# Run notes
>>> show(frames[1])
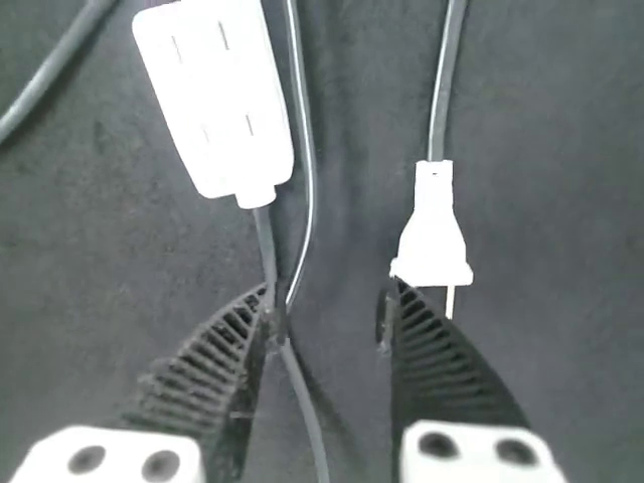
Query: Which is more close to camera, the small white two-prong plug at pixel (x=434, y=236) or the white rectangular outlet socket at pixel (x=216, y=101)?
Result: white rectangular outlet socket
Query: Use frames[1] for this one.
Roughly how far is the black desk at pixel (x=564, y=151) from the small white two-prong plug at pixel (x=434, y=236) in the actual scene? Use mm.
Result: 47
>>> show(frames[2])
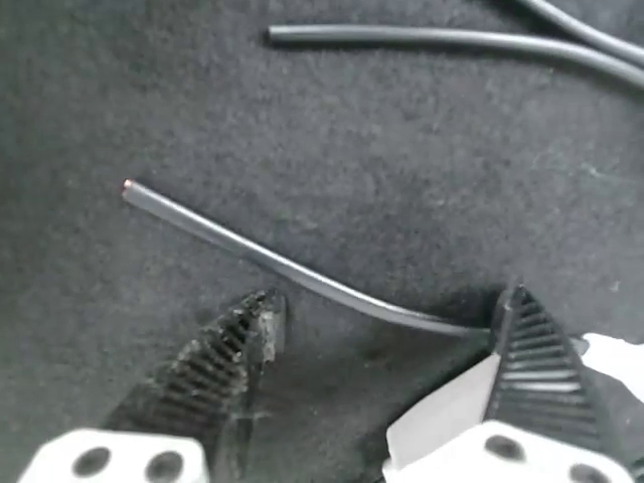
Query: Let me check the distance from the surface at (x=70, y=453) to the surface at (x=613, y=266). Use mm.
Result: 142
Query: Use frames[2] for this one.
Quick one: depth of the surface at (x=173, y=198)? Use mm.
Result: 110
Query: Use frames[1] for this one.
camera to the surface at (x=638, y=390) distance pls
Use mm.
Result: 181
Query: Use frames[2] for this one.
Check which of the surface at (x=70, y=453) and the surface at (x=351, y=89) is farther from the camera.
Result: surface at (x=351, y=89)
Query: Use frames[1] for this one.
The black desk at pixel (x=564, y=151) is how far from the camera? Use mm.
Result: 141
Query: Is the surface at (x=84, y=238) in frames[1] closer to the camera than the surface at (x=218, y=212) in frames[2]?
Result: no
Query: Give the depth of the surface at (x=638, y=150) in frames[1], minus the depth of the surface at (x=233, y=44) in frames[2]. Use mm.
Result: 43
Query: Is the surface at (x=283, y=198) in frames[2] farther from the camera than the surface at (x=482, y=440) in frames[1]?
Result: yes
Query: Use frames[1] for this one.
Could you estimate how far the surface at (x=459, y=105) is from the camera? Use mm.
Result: 136
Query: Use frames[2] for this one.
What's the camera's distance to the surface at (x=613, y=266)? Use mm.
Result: 133
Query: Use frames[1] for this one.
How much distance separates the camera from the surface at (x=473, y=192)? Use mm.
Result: 147
